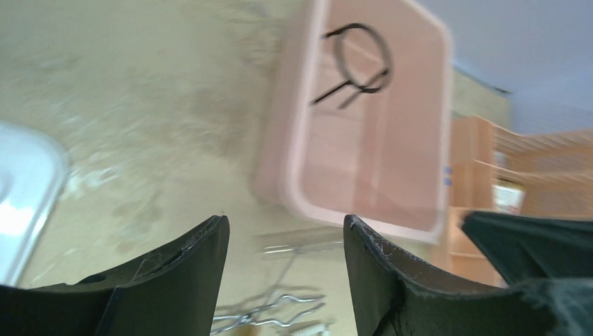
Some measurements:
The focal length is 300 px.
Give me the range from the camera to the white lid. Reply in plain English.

Roughly 26.8 centimetres from the viewpoint.

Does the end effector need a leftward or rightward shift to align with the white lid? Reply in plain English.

Going by the photo, left.

